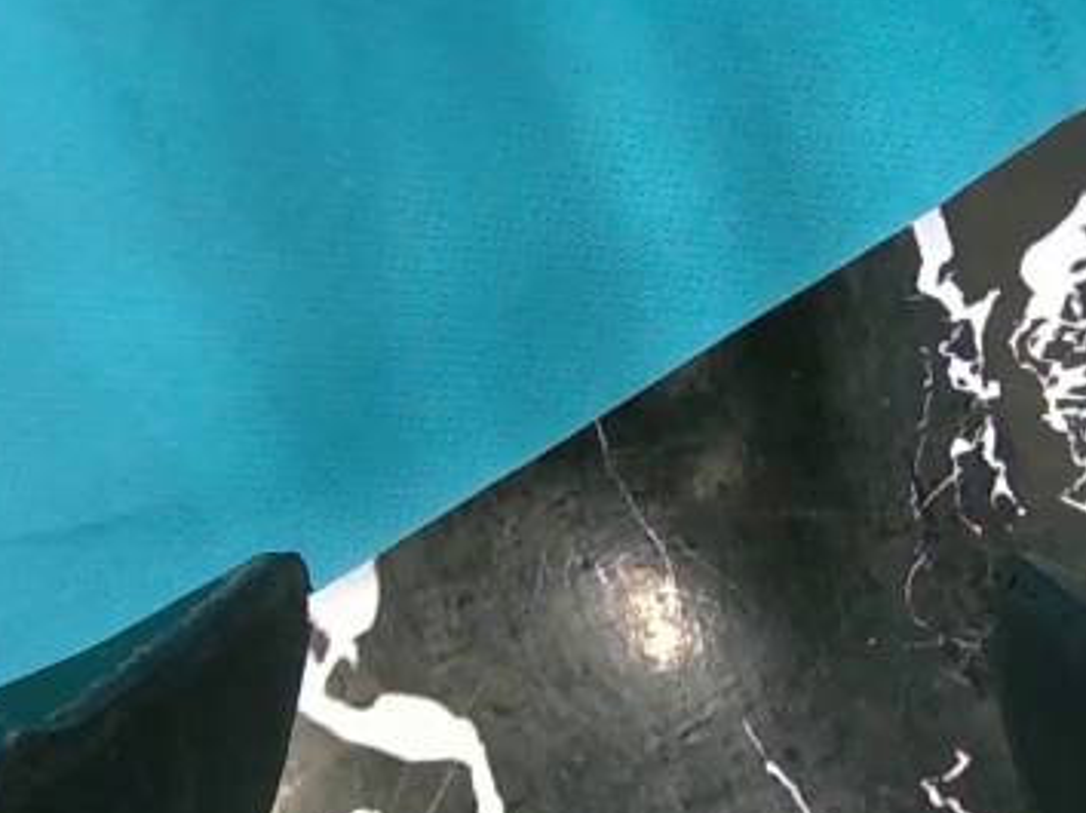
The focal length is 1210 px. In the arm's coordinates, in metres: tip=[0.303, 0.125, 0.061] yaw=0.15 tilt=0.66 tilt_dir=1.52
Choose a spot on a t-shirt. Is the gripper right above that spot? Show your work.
T-shirt: pixel (277, 81)
Where the gripper would land: (599, 476)
Offset right in the image ≈ -0.045 m
Offset up in the image ≈ 0.062 m
Image right, in the arm's axes = (cos(yaw), sin(yaw)) = (cos(0.15), sin(0.15)) = (0.989, 0.149)
Image up, in the arm's axes = (-sin(yaw), cos(yaw)) = (-0.149, 0.989)
Move = offset right × image right + offset up × image up = -0.045 × (0.989, 0.149) + 0.062 × (-0.149, 0.989) = (-0.054, 0.055) m
Target = tip + move = (0.303, 0.125) + (-0.054, 0.055) = (0.249, 0.180) m
Length of the move = √((-0.054)² + 0.055²) = 0.077 m
Lined up (within 0.02 m)? 0.077 ≥ 0.02, so no
